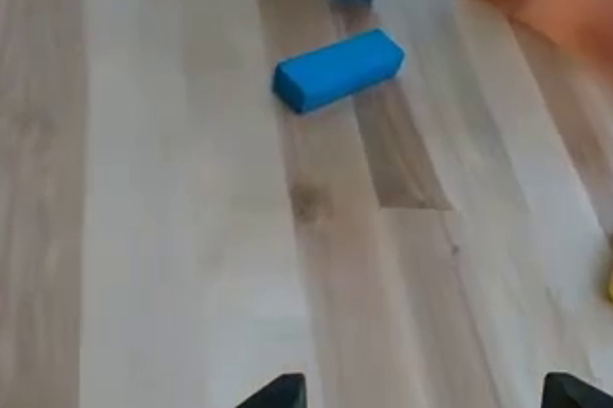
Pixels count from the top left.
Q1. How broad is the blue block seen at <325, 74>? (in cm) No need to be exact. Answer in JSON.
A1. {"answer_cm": 3}

